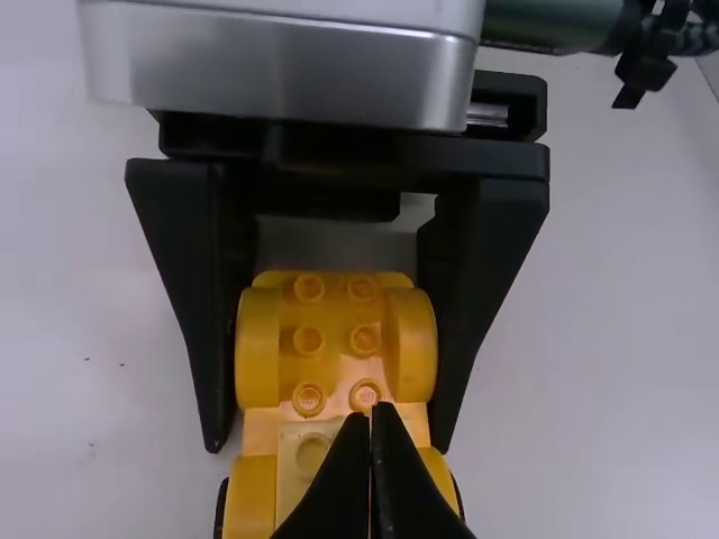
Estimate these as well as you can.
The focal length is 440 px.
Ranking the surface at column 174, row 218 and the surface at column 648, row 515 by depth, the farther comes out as the surface at column 648, row 515.
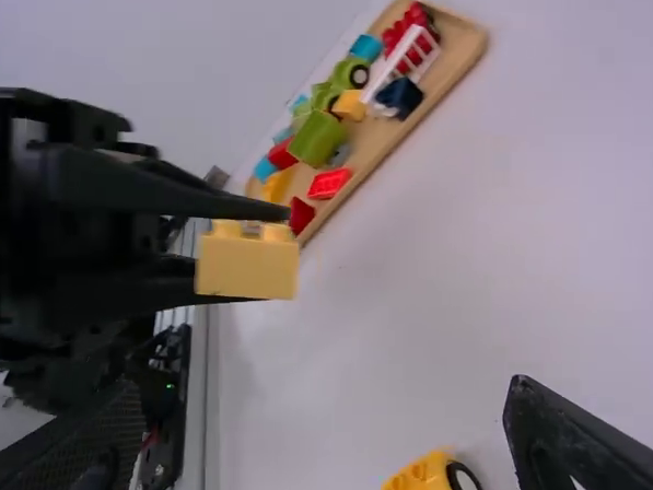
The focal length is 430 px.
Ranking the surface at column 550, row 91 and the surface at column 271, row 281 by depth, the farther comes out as the surface at column 550, row 91.
